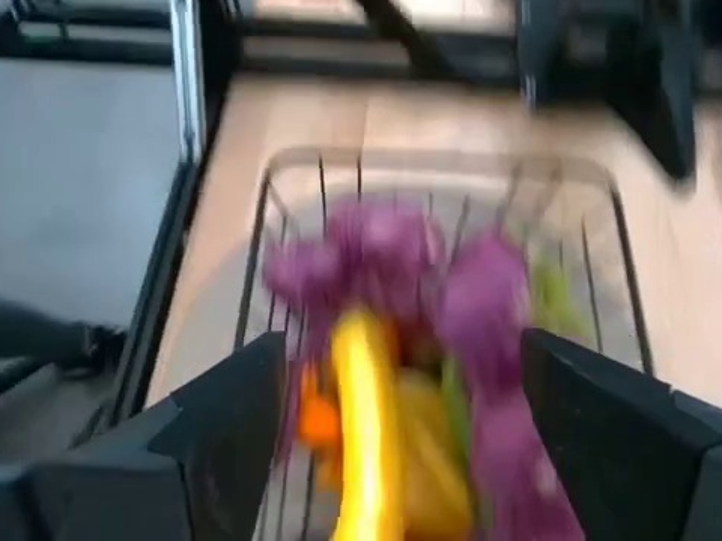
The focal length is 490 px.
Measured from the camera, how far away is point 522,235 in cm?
43.2

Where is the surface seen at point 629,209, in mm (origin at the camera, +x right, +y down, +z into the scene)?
(245, -56, 443)

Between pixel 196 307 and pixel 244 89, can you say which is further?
pixel 244 89

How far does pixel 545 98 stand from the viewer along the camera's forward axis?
47.5 centimetres

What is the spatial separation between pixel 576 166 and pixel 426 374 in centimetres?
27.8

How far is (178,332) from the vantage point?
39.4cm

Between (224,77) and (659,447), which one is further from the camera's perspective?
(224,77)

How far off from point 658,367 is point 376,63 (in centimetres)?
37.8

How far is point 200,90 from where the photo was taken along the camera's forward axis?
444 mm

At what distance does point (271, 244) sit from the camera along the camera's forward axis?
0.427m

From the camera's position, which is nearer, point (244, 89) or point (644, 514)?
point (644, 514)

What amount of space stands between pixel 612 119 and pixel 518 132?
10.1cm

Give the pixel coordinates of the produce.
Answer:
[402,344]

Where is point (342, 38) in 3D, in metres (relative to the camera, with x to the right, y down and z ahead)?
(-0.020, -0.246, 0.515)

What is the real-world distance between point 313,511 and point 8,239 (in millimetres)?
1350

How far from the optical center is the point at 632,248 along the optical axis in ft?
1.397

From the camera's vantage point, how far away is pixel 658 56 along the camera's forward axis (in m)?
0.241

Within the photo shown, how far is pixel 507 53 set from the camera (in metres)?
0.506
